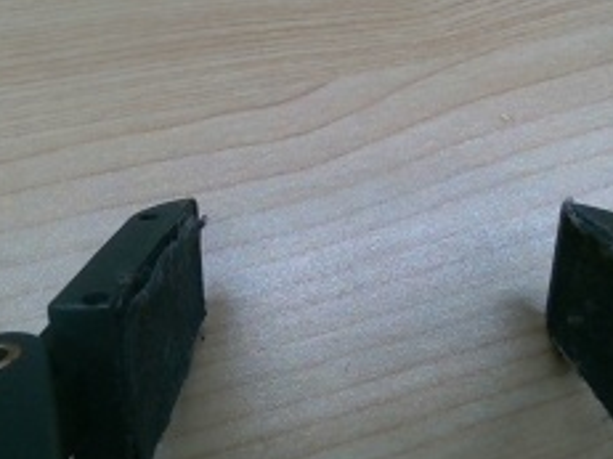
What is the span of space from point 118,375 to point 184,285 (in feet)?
0.074

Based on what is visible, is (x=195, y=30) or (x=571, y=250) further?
(x=195, y=30)

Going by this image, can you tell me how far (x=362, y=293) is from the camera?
0.379 ft

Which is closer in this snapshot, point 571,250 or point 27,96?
point 571,250

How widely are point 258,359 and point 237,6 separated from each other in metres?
0.093

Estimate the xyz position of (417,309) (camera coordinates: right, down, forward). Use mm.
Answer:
(22, 16, 114)

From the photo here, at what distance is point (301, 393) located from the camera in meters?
0.107

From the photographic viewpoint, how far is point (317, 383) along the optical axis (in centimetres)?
10.8

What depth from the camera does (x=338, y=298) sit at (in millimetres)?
115

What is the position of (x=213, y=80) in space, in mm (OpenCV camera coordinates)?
(-22, -36, 139)

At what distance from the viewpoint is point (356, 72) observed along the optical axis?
0.140 m

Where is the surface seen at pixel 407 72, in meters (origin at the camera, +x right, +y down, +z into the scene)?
(0.025, -0.039, 0.140)

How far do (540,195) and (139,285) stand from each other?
0.090 metres

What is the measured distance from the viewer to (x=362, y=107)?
13.5cm

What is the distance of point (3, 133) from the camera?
0.433ft

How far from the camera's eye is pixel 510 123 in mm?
133

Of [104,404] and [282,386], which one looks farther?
[282,386]

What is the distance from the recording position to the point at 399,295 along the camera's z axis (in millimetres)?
115

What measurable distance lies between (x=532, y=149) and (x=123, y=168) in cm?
9.2

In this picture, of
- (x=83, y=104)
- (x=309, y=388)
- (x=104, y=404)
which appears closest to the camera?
(x=104, y=404)

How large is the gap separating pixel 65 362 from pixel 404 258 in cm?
7.2

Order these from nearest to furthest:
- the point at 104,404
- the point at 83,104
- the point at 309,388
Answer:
the point at 104,404, the point at 309,388, the point at 83,104

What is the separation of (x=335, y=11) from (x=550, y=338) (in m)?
0.096
